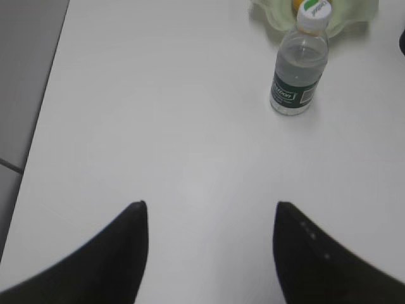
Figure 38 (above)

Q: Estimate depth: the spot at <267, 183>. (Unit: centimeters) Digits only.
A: 41.5
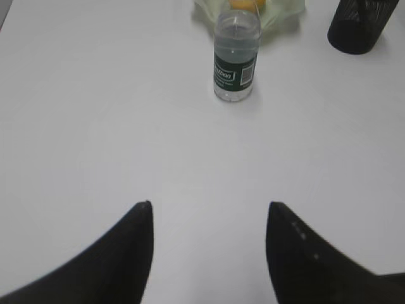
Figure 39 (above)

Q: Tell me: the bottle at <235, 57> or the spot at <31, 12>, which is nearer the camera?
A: bottle at <235, 57>
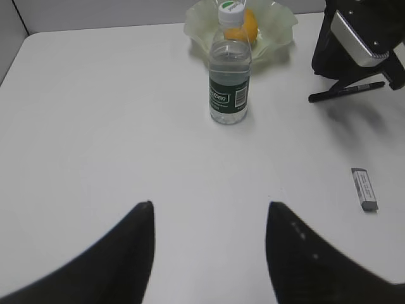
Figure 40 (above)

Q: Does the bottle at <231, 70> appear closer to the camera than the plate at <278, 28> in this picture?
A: yep
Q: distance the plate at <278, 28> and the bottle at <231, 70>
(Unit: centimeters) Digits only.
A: 25.1
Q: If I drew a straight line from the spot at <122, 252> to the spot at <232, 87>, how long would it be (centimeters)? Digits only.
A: 35.9
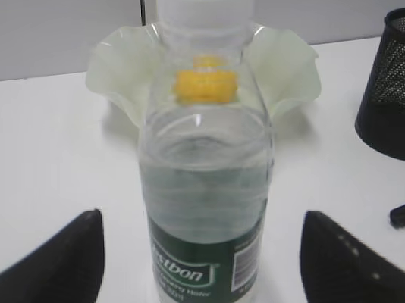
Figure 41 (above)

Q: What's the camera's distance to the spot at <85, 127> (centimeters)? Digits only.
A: 33.8
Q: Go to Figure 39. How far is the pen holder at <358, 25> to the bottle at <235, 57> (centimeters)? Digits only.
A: 22.5
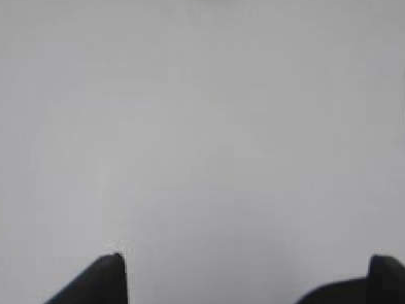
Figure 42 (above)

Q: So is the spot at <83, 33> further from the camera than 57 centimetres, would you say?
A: nope
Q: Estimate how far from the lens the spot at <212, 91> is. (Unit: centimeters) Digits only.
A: 35.4
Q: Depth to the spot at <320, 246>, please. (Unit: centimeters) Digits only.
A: 31.9
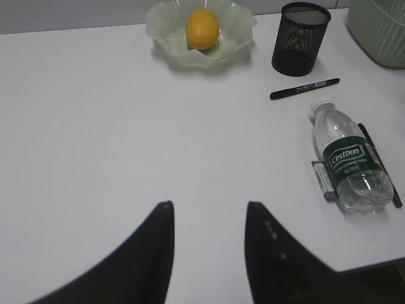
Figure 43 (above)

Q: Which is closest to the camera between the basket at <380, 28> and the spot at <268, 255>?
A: spot at <268, 255>
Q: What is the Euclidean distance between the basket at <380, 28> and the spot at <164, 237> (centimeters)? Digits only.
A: 62.6
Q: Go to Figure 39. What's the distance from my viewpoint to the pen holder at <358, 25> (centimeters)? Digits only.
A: 47.5
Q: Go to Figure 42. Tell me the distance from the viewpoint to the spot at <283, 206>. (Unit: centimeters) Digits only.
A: 32.7
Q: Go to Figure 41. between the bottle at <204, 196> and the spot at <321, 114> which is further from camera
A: spot at <321, 114>
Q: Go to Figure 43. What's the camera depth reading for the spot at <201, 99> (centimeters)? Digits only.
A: 52.0
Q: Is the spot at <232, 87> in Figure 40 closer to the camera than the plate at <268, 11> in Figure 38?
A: yep
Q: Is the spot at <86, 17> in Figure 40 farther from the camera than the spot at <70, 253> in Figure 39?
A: yep
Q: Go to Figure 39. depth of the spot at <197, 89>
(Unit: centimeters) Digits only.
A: 47.3
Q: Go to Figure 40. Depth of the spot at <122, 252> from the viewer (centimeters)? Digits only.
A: 8.3
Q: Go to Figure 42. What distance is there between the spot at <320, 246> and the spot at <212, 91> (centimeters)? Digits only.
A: 12.8
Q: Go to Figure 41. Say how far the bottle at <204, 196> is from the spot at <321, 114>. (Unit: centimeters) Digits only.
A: 25.0
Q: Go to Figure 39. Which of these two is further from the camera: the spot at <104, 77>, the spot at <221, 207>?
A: spot at <104, 77>
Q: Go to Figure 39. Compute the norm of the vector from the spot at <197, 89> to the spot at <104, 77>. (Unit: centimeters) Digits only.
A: 14.8
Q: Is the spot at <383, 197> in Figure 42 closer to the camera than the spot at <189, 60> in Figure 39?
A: yep
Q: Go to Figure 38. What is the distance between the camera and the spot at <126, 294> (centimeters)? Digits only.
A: 9.5
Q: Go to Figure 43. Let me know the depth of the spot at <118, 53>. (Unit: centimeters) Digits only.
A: 59.7
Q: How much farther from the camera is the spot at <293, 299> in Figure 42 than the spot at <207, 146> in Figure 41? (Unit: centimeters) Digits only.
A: 17.0
